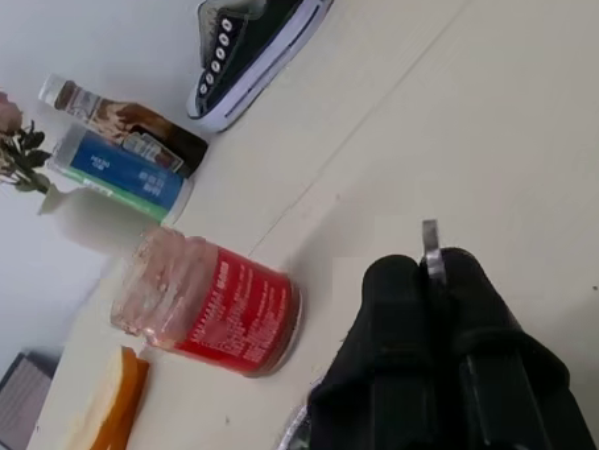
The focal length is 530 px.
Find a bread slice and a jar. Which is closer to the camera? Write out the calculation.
Bread slice: pixel (91, 433), depth ~ 41.4 cm
Jar: pixel (203, 302), depth ~ 24.1 cm
Compare the depths: 24.1 < 41.4
Closer: jar
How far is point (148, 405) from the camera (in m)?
0.408
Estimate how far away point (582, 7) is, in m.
0.194
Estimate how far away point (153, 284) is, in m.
0.236
